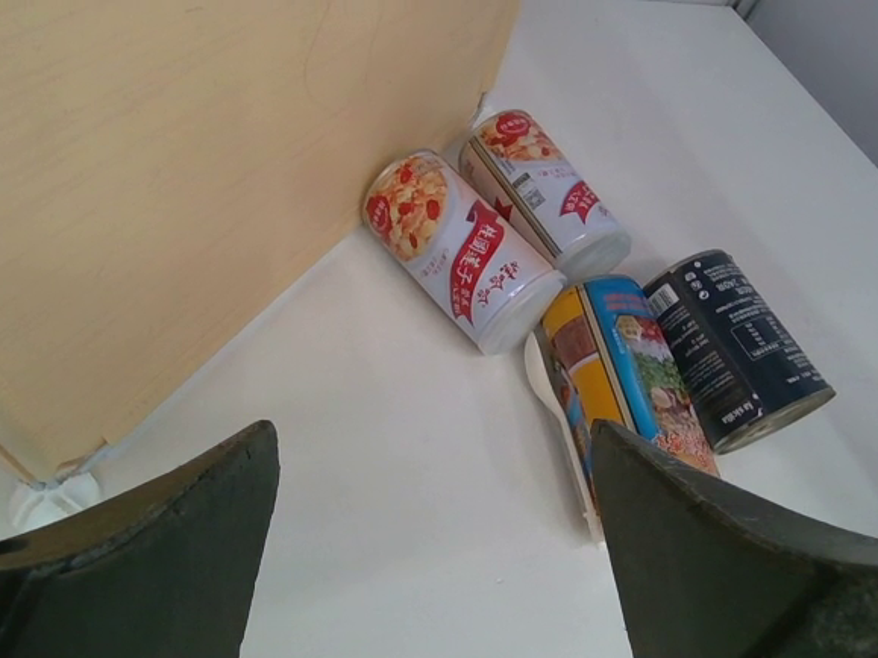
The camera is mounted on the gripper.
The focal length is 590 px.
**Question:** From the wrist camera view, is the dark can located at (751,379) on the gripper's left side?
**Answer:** no

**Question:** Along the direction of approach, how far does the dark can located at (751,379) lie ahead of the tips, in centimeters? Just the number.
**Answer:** 12.1

